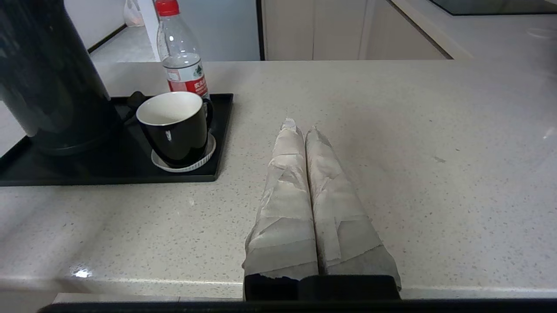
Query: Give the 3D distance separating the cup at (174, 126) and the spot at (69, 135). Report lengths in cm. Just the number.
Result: 21.1
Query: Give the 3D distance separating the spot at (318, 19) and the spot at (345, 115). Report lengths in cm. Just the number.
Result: 150.8
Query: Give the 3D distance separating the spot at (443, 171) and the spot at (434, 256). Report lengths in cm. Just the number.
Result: 15.2
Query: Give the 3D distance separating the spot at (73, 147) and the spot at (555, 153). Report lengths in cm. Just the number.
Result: 79.5
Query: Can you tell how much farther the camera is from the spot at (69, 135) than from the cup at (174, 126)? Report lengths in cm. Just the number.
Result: 7.3
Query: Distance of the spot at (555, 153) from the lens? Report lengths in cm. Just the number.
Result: 45.7
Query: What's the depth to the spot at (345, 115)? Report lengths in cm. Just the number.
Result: 53.0
